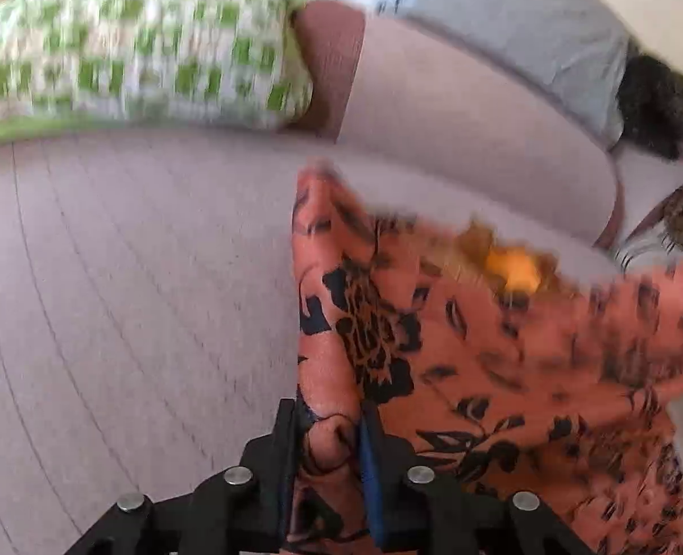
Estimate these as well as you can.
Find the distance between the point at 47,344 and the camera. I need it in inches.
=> around 5.4 in
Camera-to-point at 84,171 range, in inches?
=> around 9.4 in
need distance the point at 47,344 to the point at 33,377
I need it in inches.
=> around 0.9 in
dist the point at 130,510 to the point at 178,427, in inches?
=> around 3.6 in
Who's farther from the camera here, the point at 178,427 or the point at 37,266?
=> the point at 37,266
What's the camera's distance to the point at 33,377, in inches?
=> around 4.8 in
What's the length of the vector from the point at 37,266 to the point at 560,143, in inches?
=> around 31.6 in
